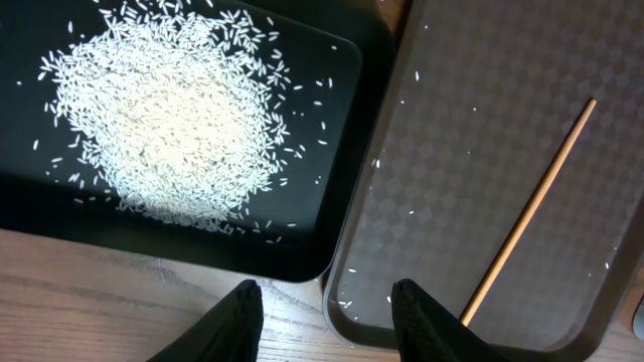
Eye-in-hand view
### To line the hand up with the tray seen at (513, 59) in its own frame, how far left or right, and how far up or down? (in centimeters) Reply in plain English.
The in-plane displacement from the gripper axis to the tray seen at (513, 59) amounts to 15.4 centimeters right and 4.5 centimeters up.

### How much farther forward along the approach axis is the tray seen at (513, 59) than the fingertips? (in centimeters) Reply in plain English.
The axial distance from the jaws to the tray seen at (513, 59) is 21.0 centimeters.

